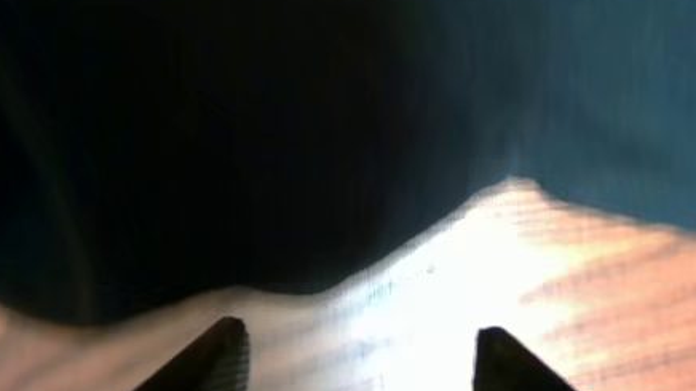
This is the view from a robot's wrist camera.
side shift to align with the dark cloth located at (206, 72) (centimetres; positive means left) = 3.5
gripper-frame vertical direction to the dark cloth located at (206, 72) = up
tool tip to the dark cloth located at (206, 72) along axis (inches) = 1.7
